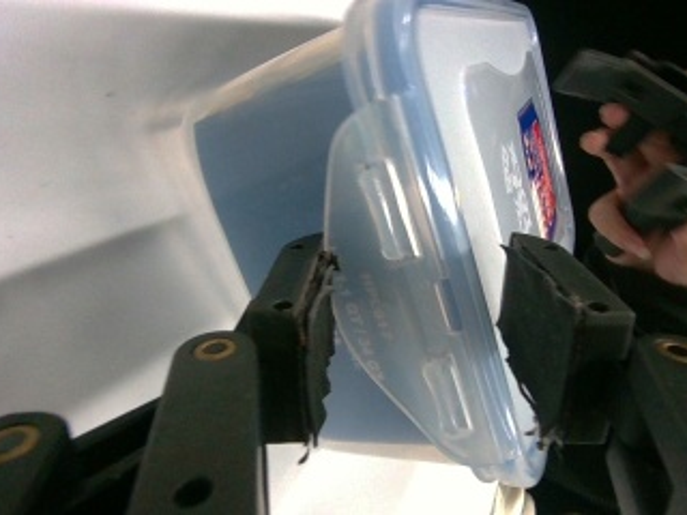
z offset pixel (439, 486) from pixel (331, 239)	89mm.
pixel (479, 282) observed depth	99mm.
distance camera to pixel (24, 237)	100mm.
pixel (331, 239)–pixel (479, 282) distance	35mm.
